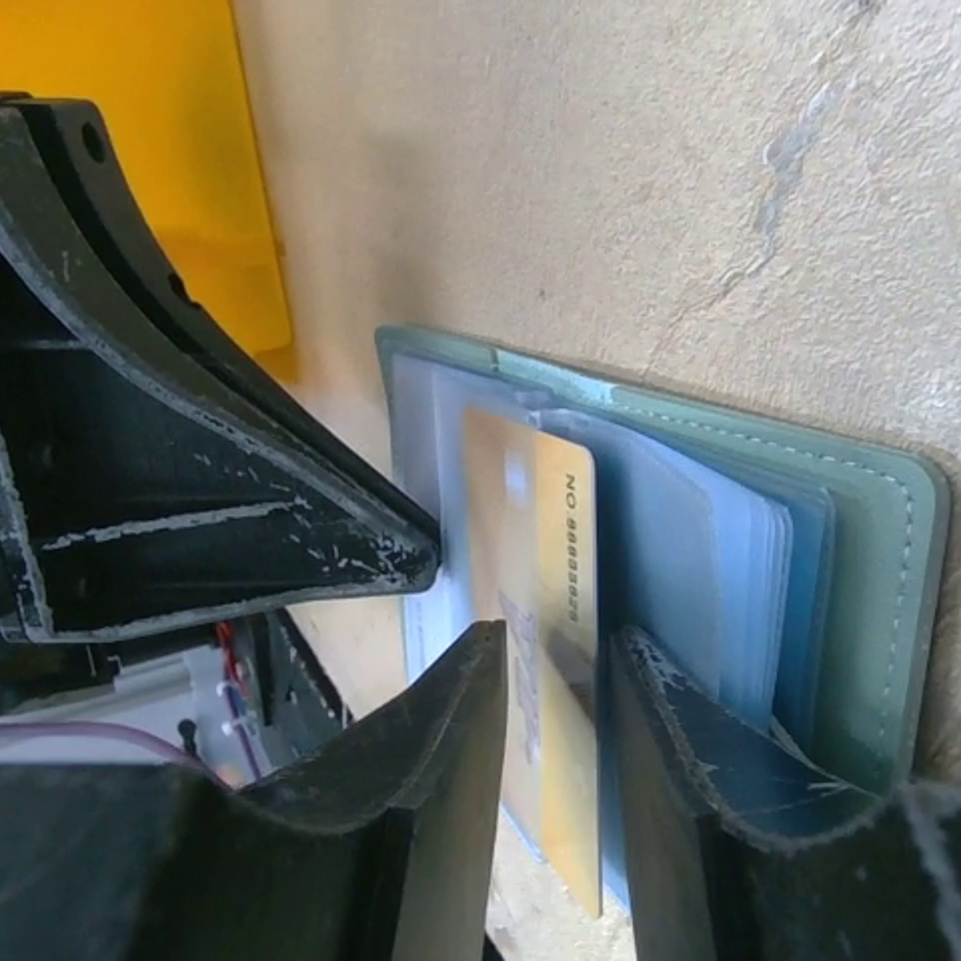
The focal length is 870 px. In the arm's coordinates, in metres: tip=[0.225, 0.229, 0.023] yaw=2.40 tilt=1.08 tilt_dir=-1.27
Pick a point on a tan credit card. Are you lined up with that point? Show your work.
Tan credit card: pixel (523, 465)
Where the gripper would land if lowered straight down: (571, 641)
Offset right in the image ≈ -0.017 m
Offset up in the image ≈ 0.028 m
Image right, in the arm's axes = (cos(yaw), sin(yaw)) = (cos(2.40), sin(2.40)) = (-0.737, 0.675)
Image up, in the arm's axes = (-sin(yaw), cos(yaw)) = (-0.675, -0.737)
Move = offset right · image right + offset up · image up = -0.017 · (-0.737, 0.675) + 0.028 · (-0.675, -0.737) = (-0.006, -0.032) m
New position = tip + move = (0.225, 0.229) + (-0.006, -0.032) = (0.219, 0.197) m
Length of the move = √((-0.006)² + (-0.032)²) = 0.033 m
Lined up (within 0.02 m)? 0.033 ≥ 0.02, so no
